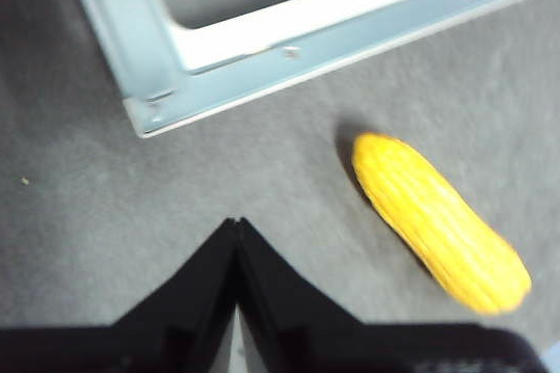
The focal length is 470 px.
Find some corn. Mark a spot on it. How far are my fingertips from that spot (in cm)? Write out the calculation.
Where the fingertips would meet: at (239, 252), depth ~ 12.3 cm
Corn: at (440, 222), depth ~ 26.4 cm
Ahead = object depth - fingertip depth = 26.4 - 12.3 = 14.1 cm
Right of the fingertips ~ 11.3 cm
Down from the fingertips ~ 1.7 cm
Straight-line distance = sqrt(ahead**2 + right**2 + down**2) = sqrt(14.1**2 + 11.3**2 + 1.7**2) = 18.1 cm
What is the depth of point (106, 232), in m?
0.240
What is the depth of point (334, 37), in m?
0.239
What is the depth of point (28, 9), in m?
0.240
